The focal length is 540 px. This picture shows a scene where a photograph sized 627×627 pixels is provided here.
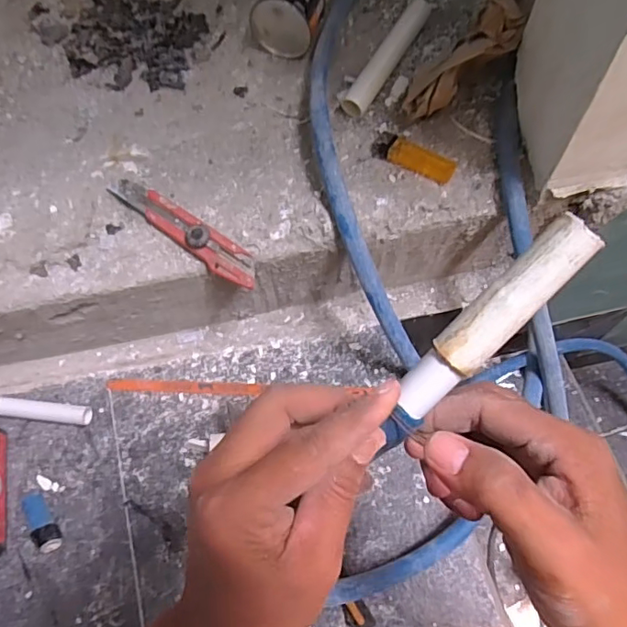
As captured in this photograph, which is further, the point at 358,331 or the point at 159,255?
the point at 358,331

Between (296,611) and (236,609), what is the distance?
0.085 feet

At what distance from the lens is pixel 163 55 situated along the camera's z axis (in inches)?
23.88

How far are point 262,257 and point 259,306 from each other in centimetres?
9.5

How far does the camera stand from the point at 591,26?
0.386m

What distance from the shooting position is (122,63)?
60.7cm

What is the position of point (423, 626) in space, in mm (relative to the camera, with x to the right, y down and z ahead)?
(104, 295, 500)

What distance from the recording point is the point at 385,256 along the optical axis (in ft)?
1.847

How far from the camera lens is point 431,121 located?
0.556 m

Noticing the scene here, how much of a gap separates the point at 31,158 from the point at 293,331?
319 millimetres

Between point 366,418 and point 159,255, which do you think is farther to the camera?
point 159,255

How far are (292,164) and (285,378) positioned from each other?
22.8 centimetres

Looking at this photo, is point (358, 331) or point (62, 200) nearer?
point (62, 200)

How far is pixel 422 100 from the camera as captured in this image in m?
0.513

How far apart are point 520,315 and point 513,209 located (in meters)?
0.308

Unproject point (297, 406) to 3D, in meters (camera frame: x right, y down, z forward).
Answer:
(-0.007, 0.045, 0.261)

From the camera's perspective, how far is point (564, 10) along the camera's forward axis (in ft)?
1.367

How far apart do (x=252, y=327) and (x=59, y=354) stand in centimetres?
21.7

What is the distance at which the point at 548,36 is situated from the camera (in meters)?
0.444

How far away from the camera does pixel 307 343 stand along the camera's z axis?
24.42 inches

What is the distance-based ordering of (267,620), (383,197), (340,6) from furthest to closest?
(340,6), (383,197), (267,620)

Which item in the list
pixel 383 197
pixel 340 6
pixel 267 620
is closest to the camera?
pixel 267 620

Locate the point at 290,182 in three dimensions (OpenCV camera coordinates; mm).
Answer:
(-22, -130, 545)
